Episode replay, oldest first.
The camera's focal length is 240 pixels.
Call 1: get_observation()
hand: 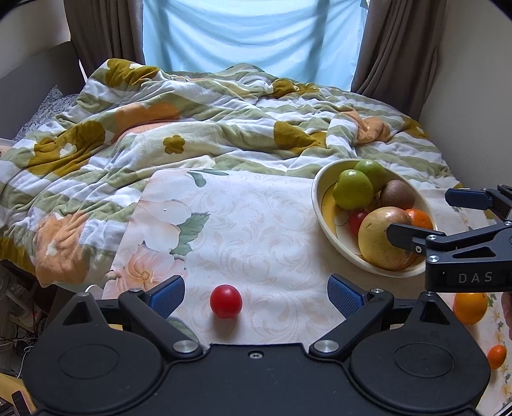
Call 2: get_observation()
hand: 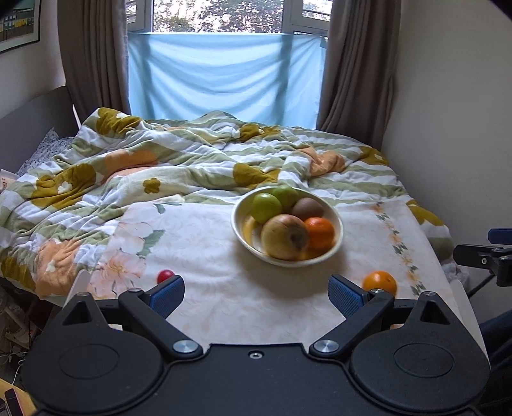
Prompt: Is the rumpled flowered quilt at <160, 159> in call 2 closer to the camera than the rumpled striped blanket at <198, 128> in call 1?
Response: No.

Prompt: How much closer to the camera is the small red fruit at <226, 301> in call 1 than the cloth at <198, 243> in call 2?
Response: 18.4cm.

